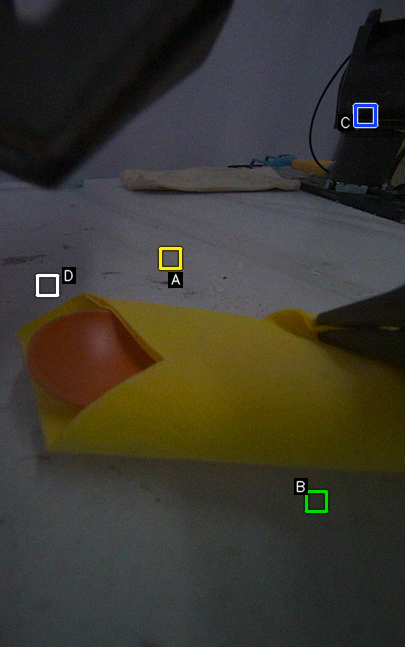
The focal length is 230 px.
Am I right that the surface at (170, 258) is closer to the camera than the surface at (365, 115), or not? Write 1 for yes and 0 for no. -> 1
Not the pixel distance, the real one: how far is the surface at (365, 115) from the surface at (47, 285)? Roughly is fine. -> Somewhere around 14 in.
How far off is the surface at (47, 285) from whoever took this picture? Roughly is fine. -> Depth: 6 in.
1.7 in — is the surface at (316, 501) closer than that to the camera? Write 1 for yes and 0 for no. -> 0
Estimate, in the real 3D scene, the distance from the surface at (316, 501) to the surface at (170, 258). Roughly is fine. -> Straight line: 6 in.
